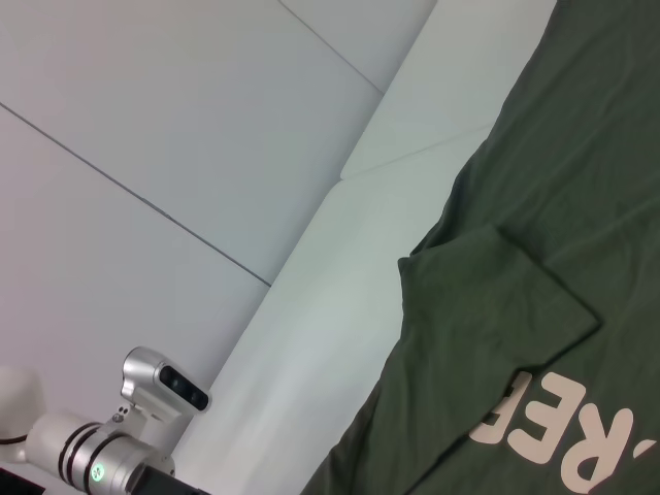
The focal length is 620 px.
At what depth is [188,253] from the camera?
3.080 ft

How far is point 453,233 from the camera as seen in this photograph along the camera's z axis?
1.913 ft

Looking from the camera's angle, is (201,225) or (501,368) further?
(201,225)

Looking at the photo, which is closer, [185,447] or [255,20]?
[185,447]

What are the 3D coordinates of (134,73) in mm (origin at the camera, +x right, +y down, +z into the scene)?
(-294, -258, 919)

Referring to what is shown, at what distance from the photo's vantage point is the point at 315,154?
3.390 ft

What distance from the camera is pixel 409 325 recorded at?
1.741ft

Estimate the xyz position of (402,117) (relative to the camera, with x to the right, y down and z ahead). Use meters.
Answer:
(0.098, -0.197, 0.924)

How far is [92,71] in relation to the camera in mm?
894

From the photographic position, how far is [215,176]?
0.962 m

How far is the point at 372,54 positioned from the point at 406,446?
79.5 cm

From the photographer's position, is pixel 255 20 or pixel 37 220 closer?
pixel 37 220

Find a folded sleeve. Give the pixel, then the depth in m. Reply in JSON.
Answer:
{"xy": [494, 278], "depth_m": 0.478}

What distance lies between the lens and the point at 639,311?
361 mm

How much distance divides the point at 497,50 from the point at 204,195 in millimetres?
467

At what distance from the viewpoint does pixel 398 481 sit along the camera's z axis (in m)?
0.444

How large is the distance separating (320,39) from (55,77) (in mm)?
419

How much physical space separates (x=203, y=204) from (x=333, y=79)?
31.1cm
